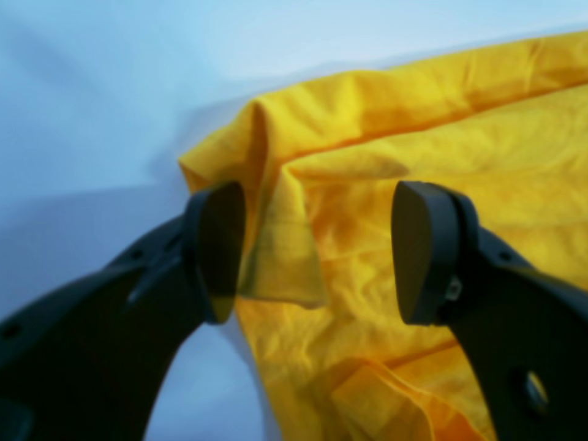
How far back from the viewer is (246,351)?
0.514 ft

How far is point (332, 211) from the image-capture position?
12.6 cm

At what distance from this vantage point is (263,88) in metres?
0.128

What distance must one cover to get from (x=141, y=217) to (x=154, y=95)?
0.156 feet

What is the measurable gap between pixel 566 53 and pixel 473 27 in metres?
0.044

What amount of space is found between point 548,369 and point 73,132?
6.32 inches

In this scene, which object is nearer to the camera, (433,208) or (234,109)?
(433,208)

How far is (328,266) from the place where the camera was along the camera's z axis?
0.143m

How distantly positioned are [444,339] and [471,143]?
0.094 m

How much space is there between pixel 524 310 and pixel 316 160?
77 millimetres

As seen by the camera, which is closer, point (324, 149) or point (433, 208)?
point (433, 208)

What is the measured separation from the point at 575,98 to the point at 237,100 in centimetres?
14.0

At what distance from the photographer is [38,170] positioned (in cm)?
13.6

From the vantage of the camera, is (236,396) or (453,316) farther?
(236,396)

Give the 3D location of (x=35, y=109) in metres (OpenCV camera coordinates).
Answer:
(-0.093, -0.040, 0.130)

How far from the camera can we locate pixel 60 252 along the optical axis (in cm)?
14.4

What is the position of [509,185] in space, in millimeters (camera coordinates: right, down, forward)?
(88, -14, 128)

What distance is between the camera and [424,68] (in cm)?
12.6

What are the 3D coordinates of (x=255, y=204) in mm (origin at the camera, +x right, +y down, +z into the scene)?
(-14, -6, 125)

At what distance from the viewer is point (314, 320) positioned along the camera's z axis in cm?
15.0

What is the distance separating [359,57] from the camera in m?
0.125
